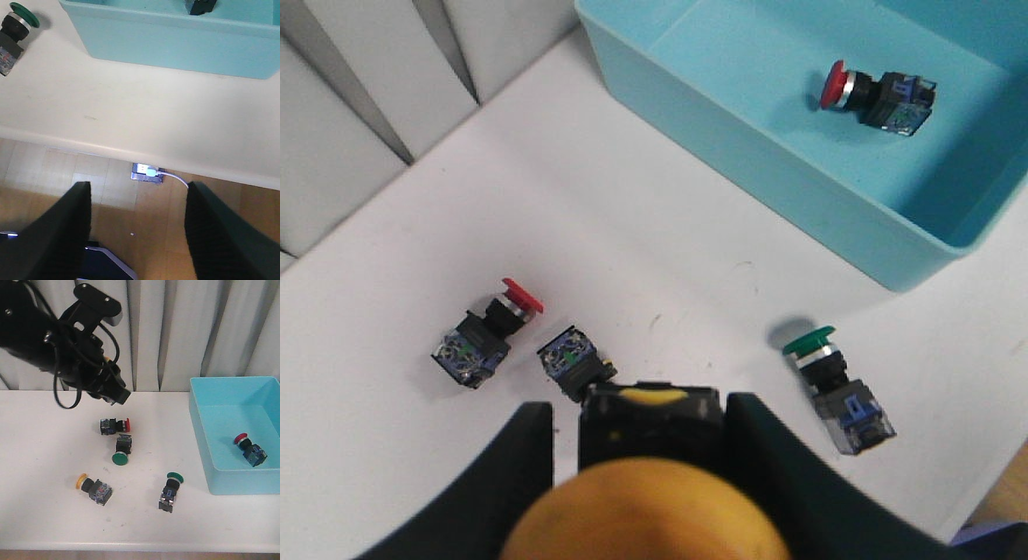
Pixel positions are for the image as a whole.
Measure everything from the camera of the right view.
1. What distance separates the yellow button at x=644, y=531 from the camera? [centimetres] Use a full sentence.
The yellow button at x=644, y=531 lies at roughly 7.1 centimetres from the camera.
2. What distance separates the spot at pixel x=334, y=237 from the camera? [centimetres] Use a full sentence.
The spot at pixel x=334, y=237 lies at roughly 45.4 centimetres from the camera.
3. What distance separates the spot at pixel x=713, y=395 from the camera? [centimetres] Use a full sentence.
The spot at pixel x=713, y=395 lies at roughly 9.6 centimetres from the camera.
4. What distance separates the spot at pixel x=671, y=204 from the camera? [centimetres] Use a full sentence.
The spot at pixel x=671, y=204 lies at roughly 45.0 centimetres from the camera.
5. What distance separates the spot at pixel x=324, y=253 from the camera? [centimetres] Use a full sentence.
The spot at pixel x=324, y=253 lies at roughly 44.9 centimetres from the camera.
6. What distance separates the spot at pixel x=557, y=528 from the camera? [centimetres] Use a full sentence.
The spot at pixel x=557, y=528 lies at roughly 7.1 centimetres from the camera.
